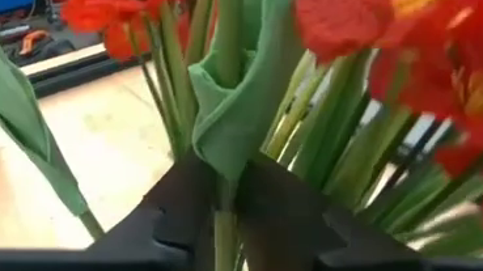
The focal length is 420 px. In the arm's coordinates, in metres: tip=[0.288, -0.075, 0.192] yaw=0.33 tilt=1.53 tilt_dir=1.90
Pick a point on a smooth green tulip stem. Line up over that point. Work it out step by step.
Smooth green tulip stem: pixel (224, 46)
Where the gripper would land: below the picture
Error right in the picture: about 0.003 m
Error up in the picture: about -0.010 m (measured in the arm's xy plane; from this camera angle, the point appears above the landing spot)
Picture right, in the arm's axes = (cos(yaw), sin(yaw)) = (cos(0.33), sin(0.33)) = (0.946, 0.324)
Picture up, in the arm's axes = (-sin(yaw), cos(yaw)) = (-0.324, 0.946)
Move = error right * picture right + error up * picture up = 0.003 * (0.946, 0.324) + (-0.010) * (-0.324, 0.946) = (0.006, -0.008) m
Target = tip + move = (0.288, -0.075) + (0.006, -0.008) = (0.294, -0.083) m
Length of the move = sqrt(0.006^2 + (-0.008)^2) = 0.010 m
Lined up already (within 0.02 m)? 0.010 < 0.02, so yes
